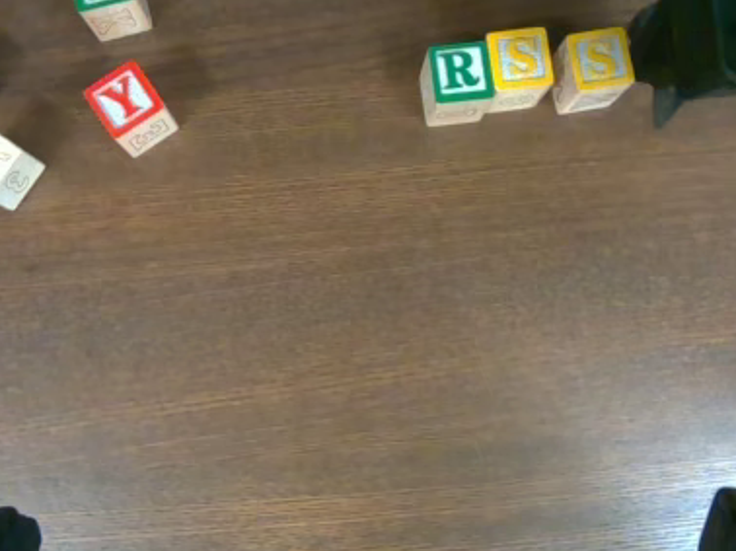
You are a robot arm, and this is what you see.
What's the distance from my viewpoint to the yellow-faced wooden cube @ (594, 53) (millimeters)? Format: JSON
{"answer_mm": 313}
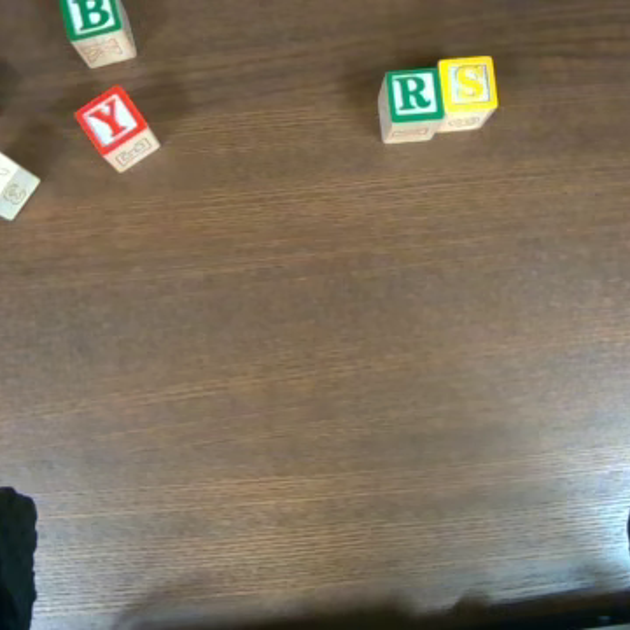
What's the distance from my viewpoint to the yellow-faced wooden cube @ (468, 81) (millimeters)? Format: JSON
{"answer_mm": 313}
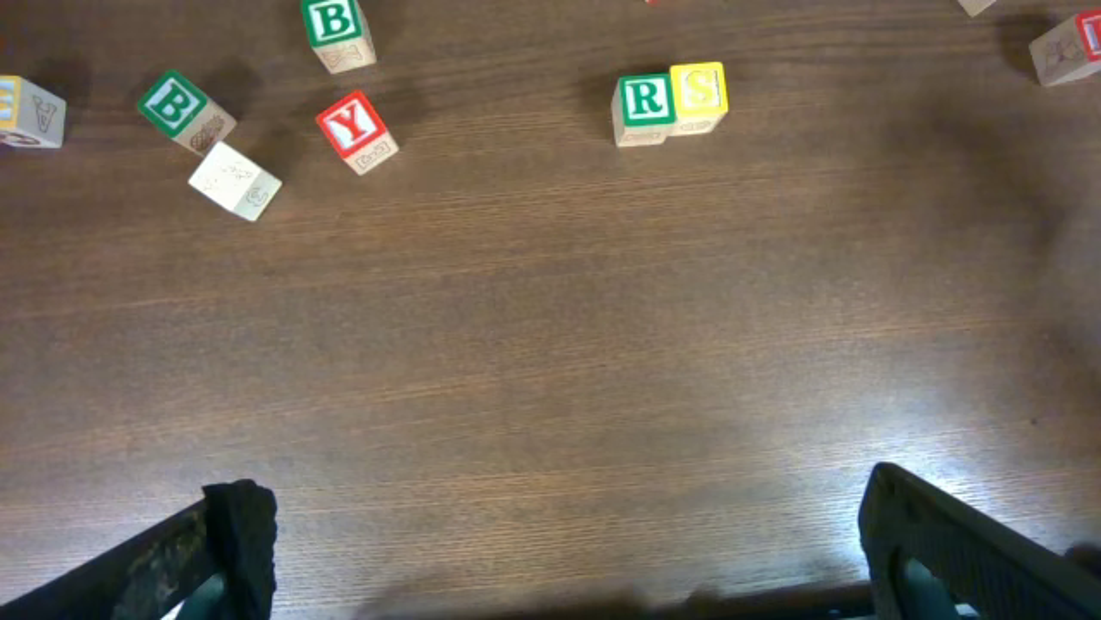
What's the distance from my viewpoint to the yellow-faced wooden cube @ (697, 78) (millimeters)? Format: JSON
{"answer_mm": 317}
